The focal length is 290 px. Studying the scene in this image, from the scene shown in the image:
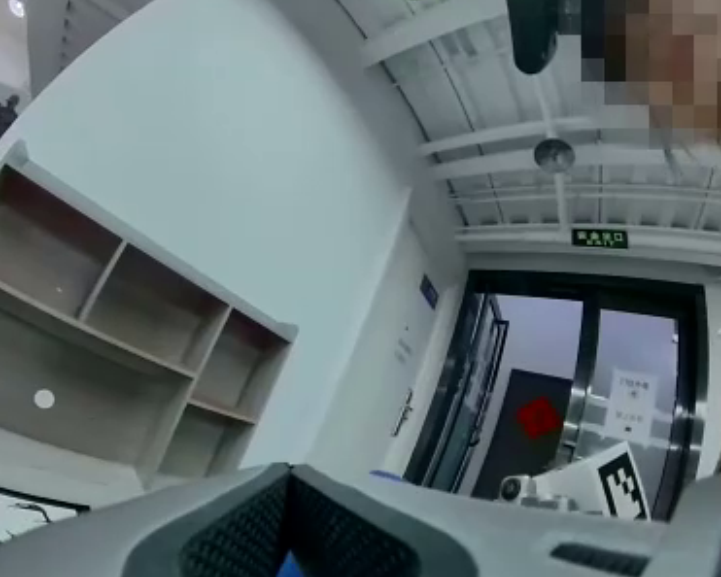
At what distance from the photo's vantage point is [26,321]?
39.0 centimetres

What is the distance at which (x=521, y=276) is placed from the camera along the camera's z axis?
2.531 metres

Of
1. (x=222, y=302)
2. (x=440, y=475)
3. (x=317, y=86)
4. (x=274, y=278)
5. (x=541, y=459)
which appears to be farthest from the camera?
(x=541, y=459)

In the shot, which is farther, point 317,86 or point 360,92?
point 360,92

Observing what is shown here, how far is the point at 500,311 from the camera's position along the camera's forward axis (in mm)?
3097

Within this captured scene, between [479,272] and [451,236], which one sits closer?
[451,236]

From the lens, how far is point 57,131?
43.7 centimetres

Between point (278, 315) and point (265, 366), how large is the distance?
0.195 metres

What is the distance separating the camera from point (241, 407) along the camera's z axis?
2.747 ft

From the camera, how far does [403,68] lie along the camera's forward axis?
5.147 ft

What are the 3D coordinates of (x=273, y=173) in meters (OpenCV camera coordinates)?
(-0.290, -0.409, 0.977)

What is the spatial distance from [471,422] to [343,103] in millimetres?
2750

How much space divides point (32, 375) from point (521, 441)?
493.8 centimetres

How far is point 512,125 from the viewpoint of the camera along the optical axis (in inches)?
60.27

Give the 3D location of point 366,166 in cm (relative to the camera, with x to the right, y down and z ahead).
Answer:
(4.2, -59.2, 141.3)

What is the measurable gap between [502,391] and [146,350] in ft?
15.320

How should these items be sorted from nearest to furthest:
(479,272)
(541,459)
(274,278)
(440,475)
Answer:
1. (274,278)
2. (440,475)
3. (479,272)
4. (541,459)

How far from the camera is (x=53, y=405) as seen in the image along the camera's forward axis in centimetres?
42.5

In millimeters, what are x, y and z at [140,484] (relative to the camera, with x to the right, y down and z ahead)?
(-536, 494, 501)

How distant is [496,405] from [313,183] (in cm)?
412.3

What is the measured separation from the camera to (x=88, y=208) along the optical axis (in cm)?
43.6

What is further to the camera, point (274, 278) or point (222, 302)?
point (274, 278)

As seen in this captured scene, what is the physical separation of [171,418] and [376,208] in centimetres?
126.8
